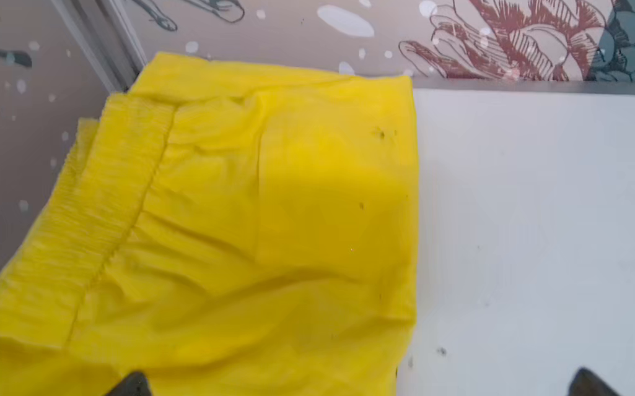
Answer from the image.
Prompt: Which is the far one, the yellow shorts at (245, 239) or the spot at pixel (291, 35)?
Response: It would be the spot at pixel (291, 35).

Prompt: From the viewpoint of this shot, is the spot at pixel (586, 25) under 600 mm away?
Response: yes

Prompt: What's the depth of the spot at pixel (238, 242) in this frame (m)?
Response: About 0.337 m from the camera.

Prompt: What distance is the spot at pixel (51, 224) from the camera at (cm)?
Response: 29.8 cm.

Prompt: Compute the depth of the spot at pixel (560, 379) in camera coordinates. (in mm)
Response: 287 mm, roughly.

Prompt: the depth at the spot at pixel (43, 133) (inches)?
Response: Somewhere near 17.4 in.

